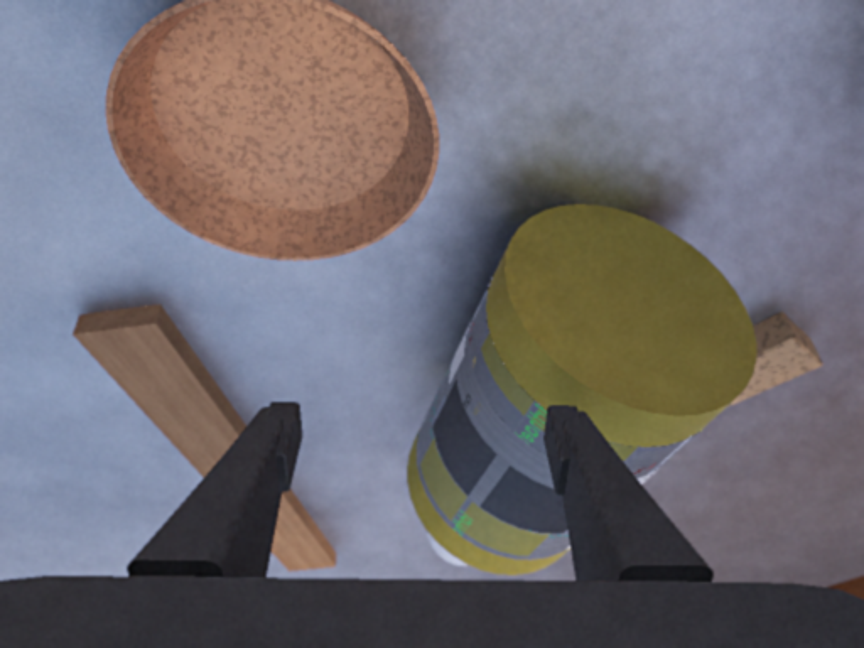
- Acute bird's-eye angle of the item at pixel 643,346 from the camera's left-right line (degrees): 75°
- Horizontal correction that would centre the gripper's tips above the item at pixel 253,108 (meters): 0.048 m
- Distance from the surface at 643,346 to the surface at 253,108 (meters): 0.109 m
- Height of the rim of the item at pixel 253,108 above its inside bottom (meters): 0.013 m
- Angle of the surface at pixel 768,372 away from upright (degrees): 90°
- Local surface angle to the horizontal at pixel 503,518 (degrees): 25°
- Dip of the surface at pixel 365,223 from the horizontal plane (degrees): 67°
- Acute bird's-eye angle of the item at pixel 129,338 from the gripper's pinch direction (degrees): 81°
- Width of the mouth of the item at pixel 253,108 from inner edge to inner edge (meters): 0.071 m
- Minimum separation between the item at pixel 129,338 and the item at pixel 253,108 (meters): 0.053 m
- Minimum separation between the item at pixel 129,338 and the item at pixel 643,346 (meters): 0.071 m
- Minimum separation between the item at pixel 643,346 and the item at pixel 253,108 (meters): 0.025 m
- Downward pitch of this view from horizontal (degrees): 38°
